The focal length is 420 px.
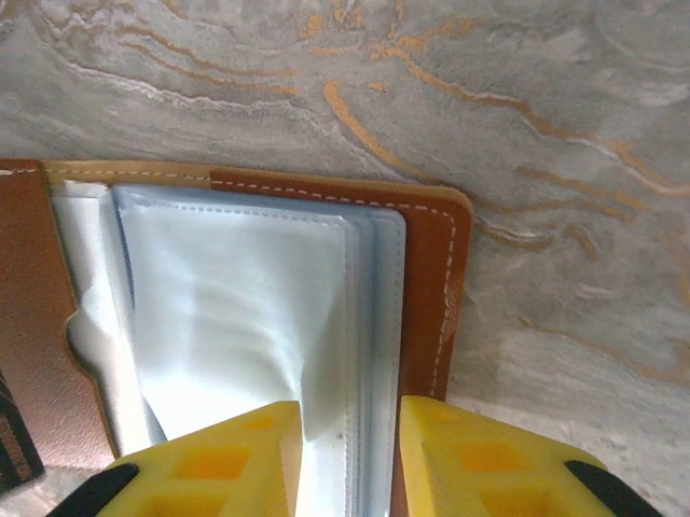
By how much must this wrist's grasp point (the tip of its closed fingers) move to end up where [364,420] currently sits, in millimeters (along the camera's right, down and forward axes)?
(3, 2, 3)

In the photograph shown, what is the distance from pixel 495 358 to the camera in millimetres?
94

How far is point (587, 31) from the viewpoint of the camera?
0.066 m

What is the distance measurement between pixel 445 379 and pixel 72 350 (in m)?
0.107

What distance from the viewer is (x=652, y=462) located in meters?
0.091

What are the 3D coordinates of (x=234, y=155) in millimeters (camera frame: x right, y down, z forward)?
(-25, -23, 94)

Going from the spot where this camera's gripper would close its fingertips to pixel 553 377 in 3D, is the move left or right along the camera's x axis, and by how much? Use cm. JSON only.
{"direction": "right", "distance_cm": 4.4}

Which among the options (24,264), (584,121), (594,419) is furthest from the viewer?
(24,264)

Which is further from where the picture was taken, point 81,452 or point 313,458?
point 81,452

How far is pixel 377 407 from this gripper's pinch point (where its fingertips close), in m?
0.007

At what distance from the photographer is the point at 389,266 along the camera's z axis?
0.271 ft

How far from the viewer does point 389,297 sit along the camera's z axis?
8.5 cm

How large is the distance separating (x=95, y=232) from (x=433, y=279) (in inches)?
3.26

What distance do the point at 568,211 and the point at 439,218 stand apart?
0.023m

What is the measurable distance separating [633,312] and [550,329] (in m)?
0.015

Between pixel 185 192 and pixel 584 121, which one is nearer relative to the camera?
pixel 584 121

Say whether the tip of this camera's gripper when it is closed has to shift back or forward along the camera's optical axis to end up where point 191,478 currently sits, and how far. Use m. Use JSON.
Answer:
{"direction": "back", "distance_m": 0.030}

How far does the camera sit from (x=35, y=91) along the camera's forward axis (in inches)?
4.11

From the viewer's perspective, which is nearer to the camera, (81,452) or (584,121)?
(584,121)

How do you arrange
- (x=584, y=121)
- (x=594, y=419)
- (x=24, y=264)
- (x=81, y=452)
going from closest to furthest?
(x=584, y=121)
(x=594, y=419)
(x=24, y=264)
(x=81, y=452)

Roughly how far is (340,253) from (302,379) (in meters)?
0.032

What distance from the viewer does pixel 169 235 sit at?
9.2 cm

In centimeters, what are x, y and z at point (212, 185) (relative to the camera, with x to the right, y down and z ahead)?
(-3.0, -1.7, 9.5)

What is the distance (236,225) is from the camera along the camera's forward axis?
0.282 feet

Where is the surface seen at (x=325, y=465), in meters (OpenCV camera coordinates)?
(-0.005, 0.051, 0.103)

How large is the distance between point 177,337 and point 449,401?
0.222ft

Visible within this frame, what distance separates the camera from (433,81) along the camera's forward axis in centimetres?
7.6
